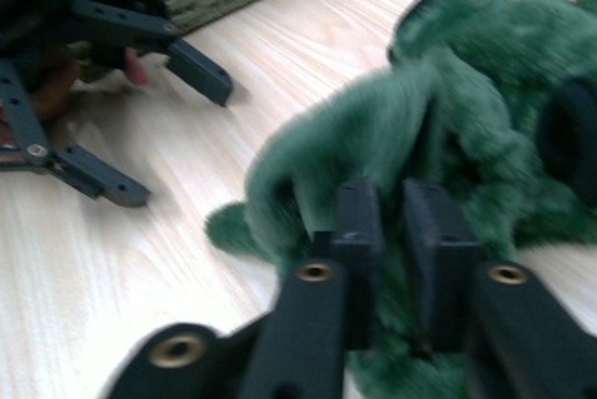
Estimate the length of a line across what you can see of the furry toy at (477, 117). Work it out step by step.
Physical size: about 13.5 cm
Opposite edges: (399, 21), (579, 241)
Size in the image = sqrt((579 - 399)^2 + (241 - 21)^2) = 284 px
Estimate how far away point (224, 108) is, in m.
0.243
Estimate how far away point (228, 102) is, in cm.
24.7
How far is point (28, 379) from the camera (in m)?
0.159
